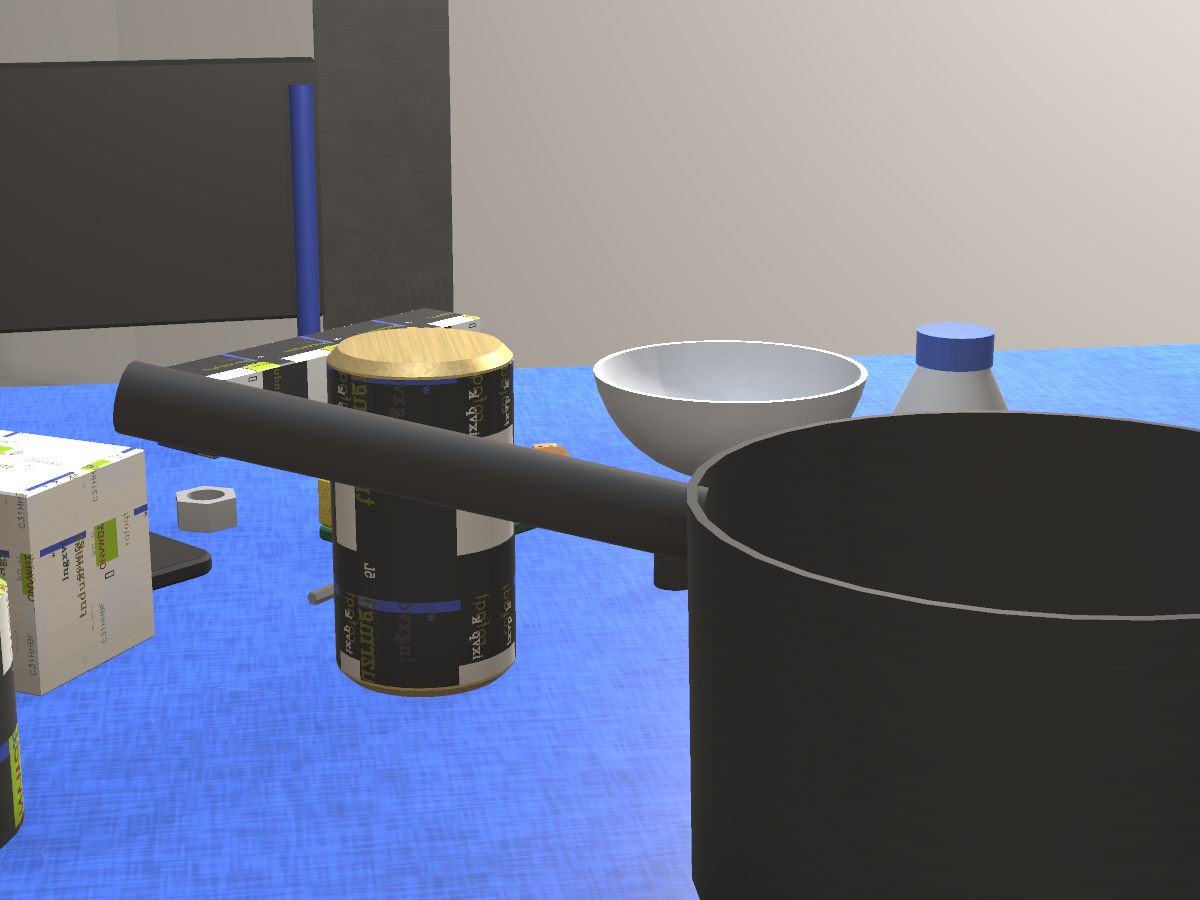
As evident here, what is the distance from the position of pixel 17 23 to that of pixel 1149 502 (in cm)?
400.6

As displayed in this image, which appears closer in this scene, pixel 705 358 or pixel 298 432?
pixel 298 432

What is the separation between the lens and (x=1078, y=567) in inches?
27.17

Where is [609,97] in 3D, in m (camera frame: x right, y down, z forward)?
(0.017, -0.615, 3.684)

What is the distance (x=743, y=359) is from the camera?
1096 mm

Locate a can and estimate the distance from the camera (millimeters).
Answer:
[415,555], 733 millimeters

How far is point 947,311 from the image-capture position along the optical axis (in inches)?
136.30

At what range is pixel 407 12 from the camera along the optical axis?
3654 millimetres

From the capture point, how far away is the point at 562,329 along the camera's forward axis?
3843mm

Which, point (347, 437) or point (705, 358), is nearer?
point (347, 437)

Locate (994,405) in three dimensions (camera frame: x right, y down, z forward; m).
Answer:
(0.152, -0.017, 0.814)

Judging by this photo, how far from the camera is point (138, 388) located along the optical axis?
60.8 cm

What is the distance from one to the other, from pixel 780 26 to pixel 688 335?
565 mm

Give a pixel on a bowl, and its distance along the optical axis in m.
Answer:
(721, 378), 1.096 m

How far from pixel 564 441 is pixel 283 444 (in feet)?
1.608

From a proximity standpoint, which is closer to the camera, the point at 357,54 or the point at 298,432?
the point at 298,432

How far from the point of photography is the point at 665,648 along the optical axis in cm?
79.9

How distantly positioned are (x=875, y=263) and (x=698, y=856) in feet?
9.733

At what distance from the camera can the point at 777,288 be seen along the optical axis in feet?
11.833
